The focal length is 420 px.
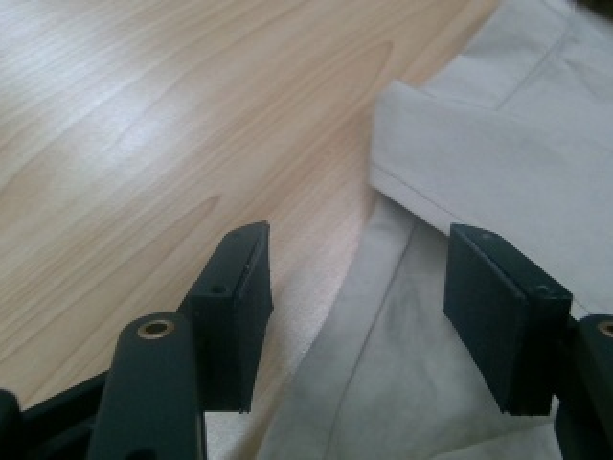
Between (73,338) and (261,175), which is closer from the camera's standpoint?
(73,338)

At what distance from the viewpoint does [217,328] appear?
0.229ft

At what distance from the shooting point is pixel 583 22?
148 millimetres

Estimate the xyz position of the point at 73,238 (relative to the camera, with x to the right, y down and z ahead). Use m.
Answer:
(-0.071, 0.003, 0.128)

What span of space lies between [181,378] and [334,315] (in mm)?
57

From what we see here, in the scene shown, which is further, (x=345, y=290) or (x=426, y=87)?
(x=426, y=87)

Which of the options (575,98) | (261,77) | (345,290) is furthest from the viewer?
(261,77)

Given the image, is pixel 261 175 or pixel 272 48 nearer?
pixel 261 175

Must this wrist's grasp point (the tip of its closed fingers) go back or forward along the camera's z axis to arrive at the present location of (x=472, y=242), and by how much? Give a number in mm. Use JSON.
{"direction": "back", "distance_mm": 32}

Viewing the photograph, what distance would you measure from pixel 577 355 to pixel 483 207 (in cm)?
3.8

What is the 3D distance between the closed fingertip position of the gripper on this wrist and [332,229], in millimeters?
14

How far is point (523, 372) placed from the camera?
0.068 metres

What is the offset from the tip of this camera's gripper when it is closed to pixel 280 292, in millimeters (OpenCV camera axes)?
(-21, 11, 1)

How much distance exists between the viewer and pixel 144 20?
0.187 meters

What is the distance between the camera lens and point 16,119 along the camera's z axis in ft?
0.518

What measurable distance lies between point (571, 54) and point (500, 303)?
11.8 cm

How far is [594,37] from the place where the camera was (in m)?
0.144

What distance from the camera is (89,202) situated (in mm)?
135

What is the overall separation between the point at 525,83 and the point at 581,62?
2.1cm

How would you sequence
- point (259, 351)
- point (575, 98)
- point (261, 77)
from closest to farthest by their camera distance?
point (259, 351)
point (575, 98)
point (261, 77)

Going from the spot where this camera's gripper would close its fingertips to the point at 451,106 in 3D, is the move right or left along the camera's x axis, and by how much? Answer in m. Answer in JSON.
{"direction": "right", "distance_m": 0.022}

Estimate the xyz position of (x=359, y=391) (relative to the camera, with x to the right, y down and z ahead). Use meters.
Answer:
(0.011, 0.032, 0.083)

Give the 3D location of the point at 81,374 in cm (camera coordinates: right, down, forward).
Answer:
(-5.7, 3.7, 10.6)

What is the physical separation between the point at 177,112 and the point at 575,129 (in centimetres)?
13.6

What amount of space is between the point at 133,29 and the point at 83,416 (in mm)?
172

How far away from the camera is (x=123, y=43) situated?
17.9 cm

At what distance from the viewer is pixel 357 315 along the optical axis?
0.106 m
